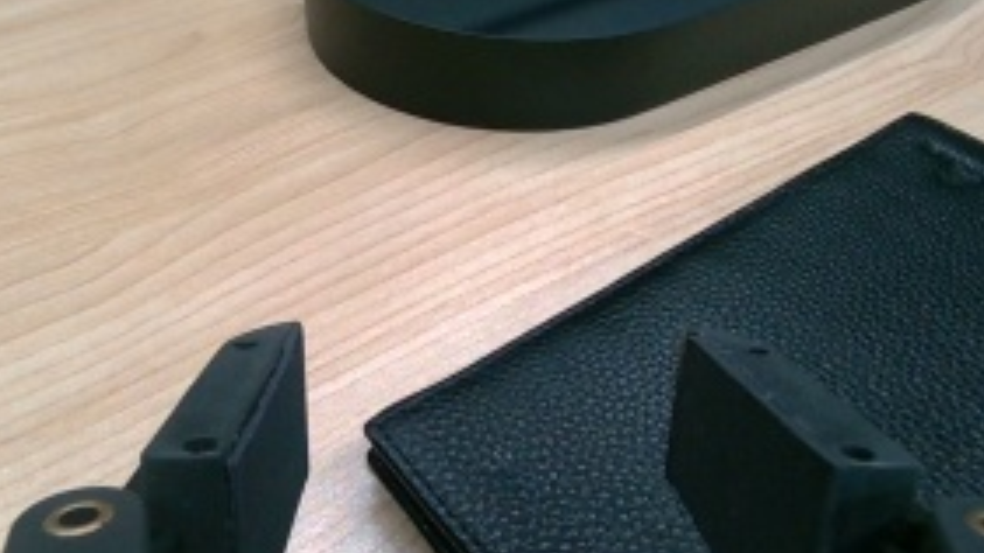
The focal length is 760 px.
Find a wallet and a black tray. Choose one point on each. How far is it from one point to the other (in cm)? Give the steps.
Wallet: at (929, 267), depth ≈ 17.7 cm
Black tray: at (590, 15), depth ≈ 28.8 cm
Offset across the image ≈ 12.0 cm
Depth offset = 28.8 - 17.7 = 11.1 cm
Straight-line distance = √(offset across the image² + depth offset²) = √(12.0² + 11.1²) = 16.3 cm
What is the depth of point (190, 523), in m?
0.072
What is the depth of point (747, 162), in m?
0.228
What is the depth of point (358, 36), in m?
0.236
